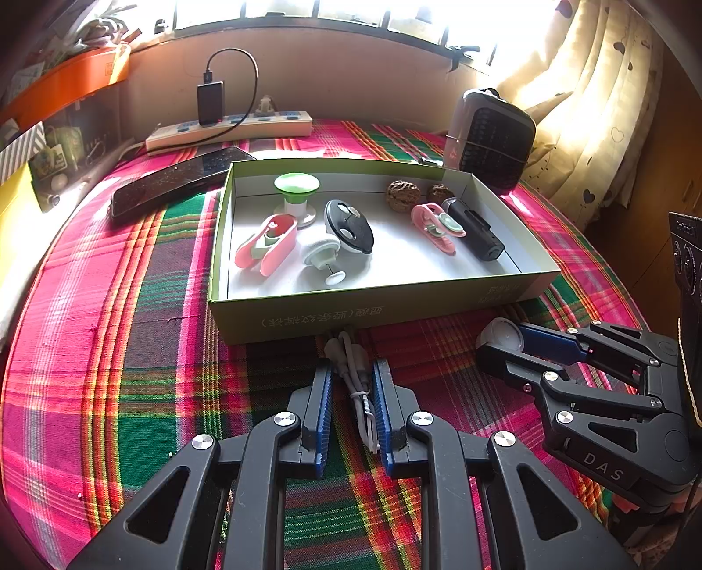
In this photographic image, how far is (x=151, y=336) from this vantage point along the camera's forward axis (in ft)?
0.400

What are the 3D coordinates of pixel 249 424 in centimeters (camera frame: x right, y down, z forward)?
(-4.6, 5.7, 10.7)

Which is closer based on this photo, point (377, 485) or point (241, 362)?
point (377, 485)

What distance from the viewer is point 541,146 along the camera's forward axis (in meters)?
0.473

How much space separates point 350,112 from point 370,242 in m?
0.444

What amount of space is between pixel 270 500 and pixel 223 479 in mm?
26

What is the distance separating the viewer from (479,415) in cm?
12.6

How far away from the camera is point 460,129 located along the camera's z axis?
257mm

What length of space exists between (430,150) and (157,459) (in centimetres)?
51.3

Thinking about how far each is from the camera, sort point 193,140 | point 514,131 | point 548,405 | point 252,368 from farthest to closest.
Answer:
point 193,140 > point 514,131 > point 252,368 > point 548,405

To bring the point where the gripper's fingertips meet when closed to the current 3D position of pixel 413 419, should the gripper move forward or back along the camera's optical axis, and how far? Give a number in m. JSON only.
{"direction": "back", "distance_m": 0.053}

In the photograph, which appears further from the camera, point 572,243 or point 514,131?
point 572,243

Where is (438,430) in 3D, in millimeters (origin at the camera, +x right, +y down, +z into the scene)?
(26, 40, 72)

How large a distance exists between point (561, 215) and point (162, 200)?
59.0 centimetres

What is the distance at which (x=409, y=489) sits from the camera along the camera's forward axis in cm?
9.8

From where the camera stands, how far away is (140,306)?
131 mm

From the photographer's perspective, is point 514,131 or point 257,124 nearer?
point 514,131

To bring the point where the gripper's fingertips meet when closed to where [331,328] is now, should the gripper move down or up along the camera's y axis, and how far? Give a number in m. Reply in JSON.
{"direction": "up", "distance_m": 0.019}

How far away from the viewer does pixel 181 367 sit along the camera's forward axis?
0.380ft

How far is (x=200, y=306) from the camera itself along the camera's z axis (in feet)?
0.461

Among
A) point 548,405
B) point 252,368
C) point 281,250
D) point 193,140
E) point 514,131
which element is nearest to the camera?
point 548,405

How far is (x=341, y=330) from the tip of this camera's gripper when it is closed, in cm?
2.2

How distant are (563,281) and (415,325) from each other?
0.205 meters

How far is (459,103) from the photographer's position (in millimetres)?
244

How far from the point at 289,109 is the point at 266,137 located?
0.178 metres

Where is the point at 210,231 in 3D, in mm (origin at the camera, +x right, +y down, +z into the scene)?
(-107, -50, 182)

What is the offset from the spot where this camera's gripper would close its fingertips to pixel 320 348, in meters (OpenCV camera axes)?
(-0.016, -0.008, 0.007)
